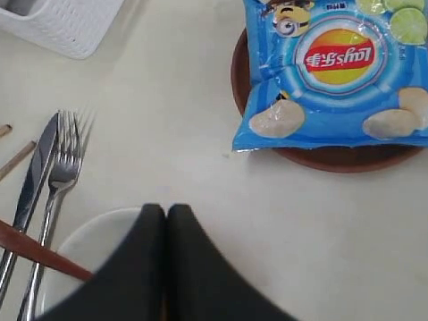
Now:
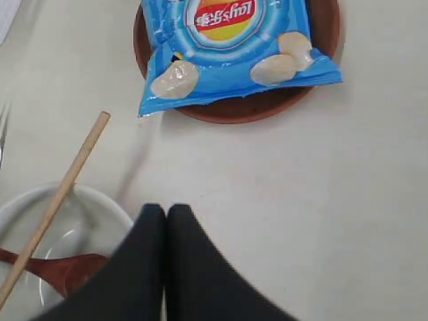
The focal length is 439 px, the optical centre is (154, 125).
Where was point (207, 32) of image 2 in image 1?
[318, 74]
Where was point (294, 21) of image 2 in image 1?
[418, 76]
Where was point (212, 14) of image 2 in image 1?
[324, 55]
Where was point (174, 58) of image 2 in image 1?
[280, 97]
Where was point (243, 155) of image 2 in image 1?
[336, 205]
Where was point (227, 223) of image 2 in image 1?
[311, 275]
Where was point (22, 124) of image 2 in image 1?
[104, 137]
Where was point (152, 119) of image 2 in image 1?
[240, 152]
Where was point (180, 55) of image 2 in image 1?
[287, 95]
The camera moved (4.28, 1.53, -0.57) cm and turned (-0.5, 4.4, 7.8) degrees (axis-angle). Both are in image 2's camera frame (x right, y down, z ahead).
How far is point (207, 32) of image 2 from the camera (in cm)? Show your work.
Same point in image 1: (318, 74)
Lens distortion: small
Without the rotation = (318, 74) rotated by (0.5, -4.4, -7.8) degrees = (272, 52)
Shift in x = 272 − 207 = 65 px
Pixels from centre = 272 − 154 = 118 px
Depth = (focal length × move right − pixels from centre × move ahead) / shift = (439 × 4.28 − 118 × (-0.57)) / 65 = (1878.92 − (-67.26)) / 65 = 1946.18 / 65 = 29.9 cm
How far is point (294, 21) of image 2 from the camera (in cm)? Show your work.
Same point in image 1: (418, 76)
Lens distortion: small
Without the rotation = (418, 76) rotated by (0.5, -4.4, -7.8) degrees = (366, 42)
Shift in x = 366 − 294 = 72 px
Pixels from centre = 366 − 154 = 212 px
Depth = (focal length × move right − pixels from centre × move ahead) / shift = (439 × 4.28 − 212 × (-0.57)) / 72 = (1878.92 − (-120.84)) / 72 = 1999.76 / 72 = 27.8 cm
